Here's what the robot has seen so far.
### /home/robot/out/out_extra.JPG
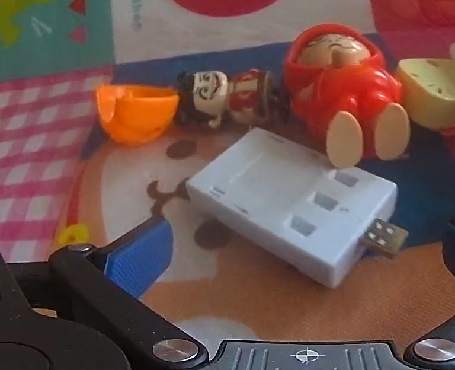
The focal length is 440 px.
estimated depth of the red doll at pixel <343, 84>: 6.9 in.
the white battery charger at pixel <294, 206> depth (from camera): 6.7 in.
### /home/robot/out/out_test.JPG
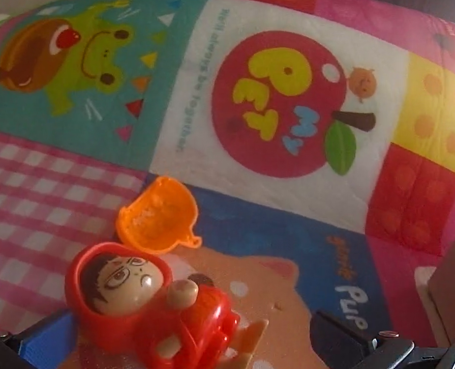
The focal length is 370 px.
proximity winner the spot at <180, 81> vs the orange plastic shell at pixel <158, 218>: The orange plastic shell at pixel <158, 218>.
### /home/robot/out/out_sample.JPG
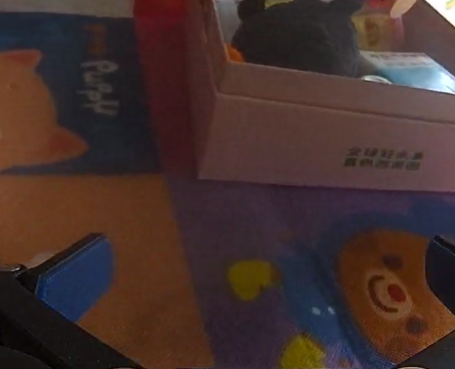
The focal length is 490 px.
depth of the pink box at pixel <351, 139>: 9.6 in.
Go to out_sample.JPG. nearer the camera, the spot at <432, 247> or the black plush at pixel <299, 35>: The spot at <432, 247>.
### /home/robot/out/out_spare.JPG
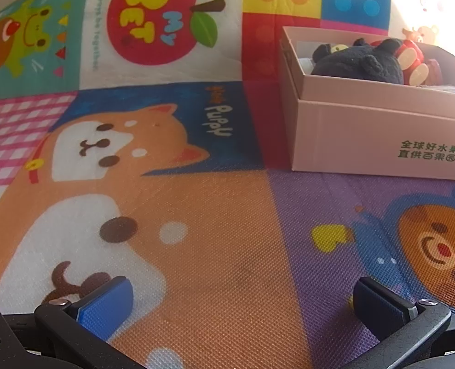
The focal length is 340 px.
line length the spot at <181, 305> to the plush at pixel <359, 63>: 8.0 in.
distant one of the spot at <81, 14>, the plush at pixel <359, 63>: The spot at <81, 14>.
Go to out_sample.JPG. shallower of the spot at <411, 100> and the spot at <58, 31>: The spot at <411, 100>.
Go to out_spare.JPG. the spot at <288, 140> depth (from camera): 10.3 in.
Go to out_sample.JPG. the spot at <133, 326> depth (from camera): 7.2 in.
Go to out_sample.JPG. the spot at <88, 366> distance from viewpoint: 2.7 in.
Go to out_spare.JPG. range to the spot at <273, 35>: 15.5 in.
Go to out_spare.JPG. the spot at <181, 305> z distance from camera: 5.9 in.
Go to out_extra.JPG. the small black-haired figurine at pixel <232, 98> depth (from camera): 9.0 in.
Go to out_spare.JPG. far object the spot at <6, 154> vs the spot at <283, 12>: The spot at <283, 12>.
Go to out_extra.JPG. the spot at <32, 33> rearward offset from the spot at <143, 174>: 3.6 in.
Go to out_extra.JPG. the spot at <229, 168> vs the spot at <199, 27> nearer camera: The spot at <229, 168>.
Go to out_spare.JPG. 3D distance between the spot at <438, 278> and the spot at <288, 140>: 5.9 in.
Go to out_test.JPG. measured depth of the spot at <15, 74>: 11.9 in.
